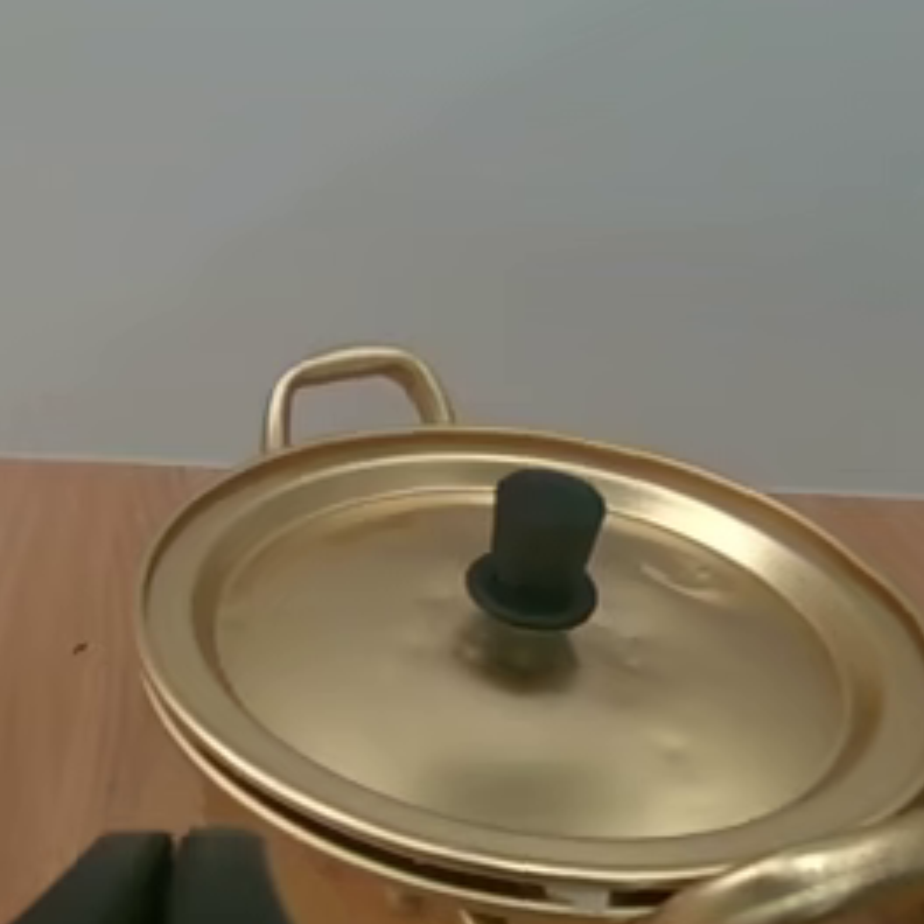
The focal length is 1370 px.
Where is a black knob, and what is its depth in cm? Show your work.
Location: (530, 582)
Opposite edges: (528, 628), (542, 471)
Span in the image = sqrt((542 - 528)^2 + (628 - 471)^2) = 158 px
Real span: about 3.2 cm
Depth = focal length * real span / span in the image = 1370 * 3.2 / 158 = 27.7 cm
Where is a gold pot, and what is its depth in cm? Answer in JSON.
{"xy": [575, 715], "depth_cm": 25.9}
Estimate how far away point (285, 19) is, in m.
0.415
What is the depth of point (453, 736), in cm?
25.3
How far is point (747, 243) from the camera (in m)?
0.457
